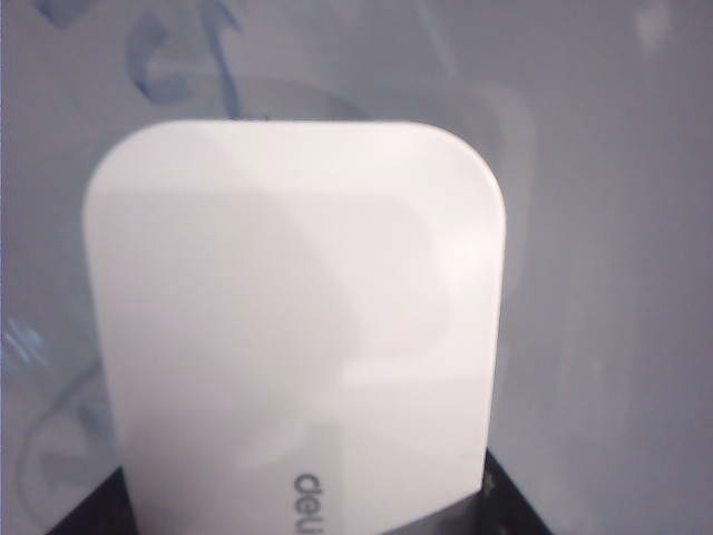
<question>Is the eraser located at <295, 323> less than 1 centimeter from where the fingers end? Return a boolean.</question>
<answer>false</answer>
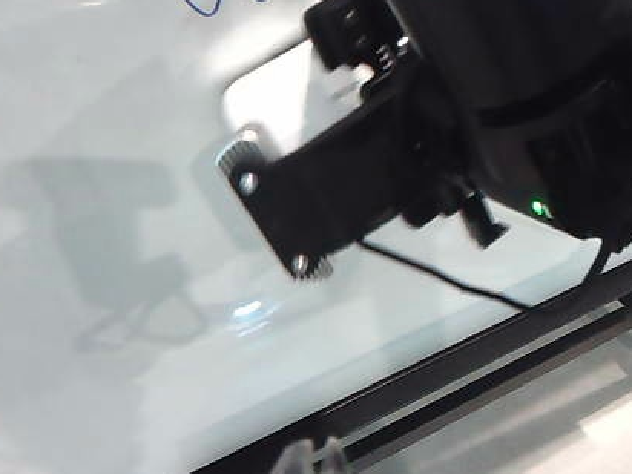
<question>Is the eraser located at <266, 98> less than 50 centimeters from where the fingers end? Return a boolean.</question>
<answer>true</answer>
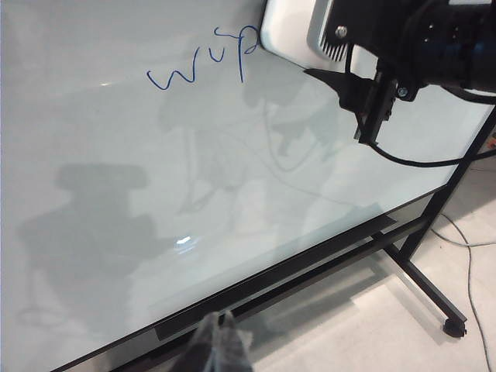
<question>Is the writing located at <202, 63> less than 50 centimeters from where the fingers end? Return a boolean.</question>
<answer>true</answer>
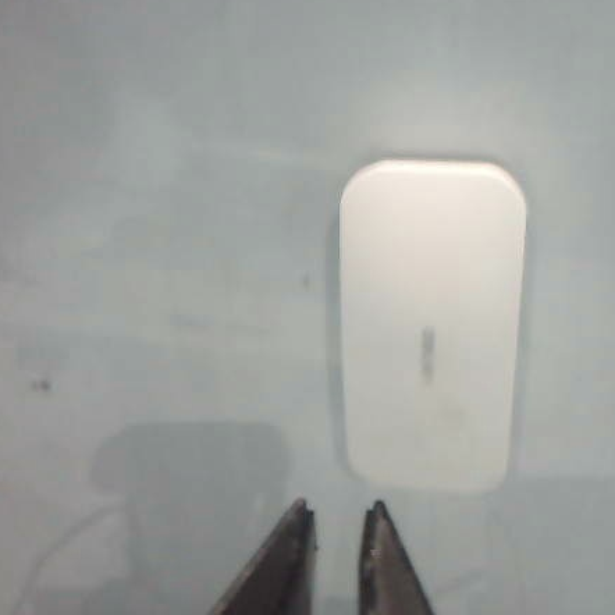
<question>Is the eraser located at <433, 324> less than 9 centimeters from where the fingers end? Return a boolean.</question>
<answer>false</answer>
